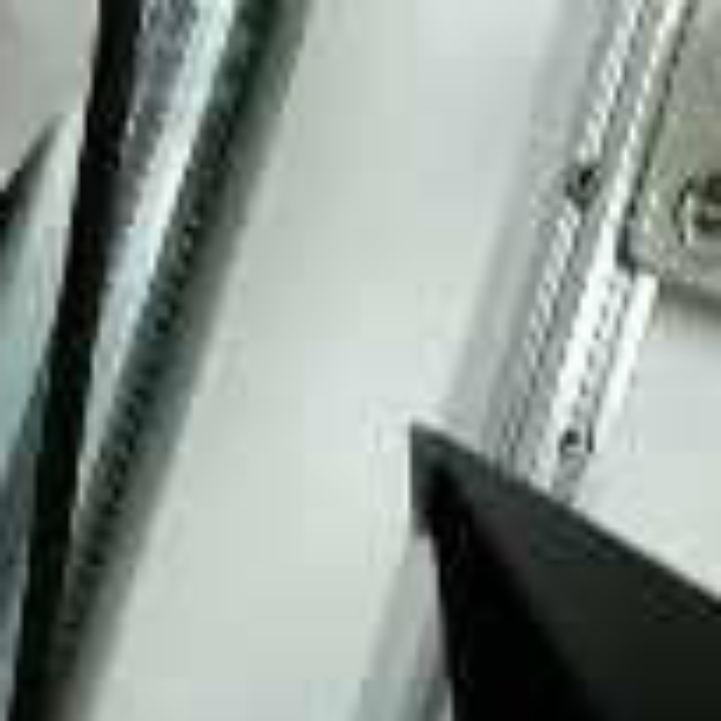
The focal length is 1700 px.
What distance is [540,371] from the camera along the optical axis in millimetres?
361

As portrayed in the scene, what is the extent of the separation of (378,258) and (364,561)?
0.204ft

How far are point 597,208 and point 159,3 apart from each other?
104 mm

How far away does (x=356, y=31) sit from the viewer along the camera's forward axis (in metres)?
0.335

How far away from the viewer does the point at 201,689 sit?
0.336 meters

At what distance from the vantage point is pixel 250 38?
326mm

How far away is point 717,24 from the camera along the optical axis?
1.190ft

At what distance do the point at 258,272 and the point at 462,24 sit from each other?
68 millimetres

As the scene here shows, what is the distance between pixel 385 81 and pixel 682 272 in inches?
2.94

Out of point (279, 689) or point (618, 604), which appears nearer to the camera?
point (618, 604)

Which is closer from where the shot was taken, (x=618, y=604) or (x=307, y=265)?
(x=618, y=604)

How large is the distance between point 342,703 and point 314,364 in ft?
0.233

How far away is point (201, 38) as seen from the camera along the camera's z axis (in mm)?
319

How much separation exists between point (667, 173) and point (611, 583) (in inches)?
10.74

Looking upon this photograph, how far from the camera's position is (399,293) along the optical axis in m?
0.348

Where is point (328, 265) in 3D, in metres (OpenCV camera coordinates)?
(-0.006, -0.019, 0.339)

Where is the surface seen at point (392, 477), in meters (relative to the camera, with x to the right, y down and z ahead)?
(0.006, 0.024, 0.353)

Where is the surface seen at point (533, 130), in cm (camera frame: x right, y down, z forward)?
(3.6, -4.8, 36.1)

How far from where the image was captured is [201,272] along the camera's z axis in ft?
1.065

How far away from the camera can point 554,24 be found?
0.360 meters
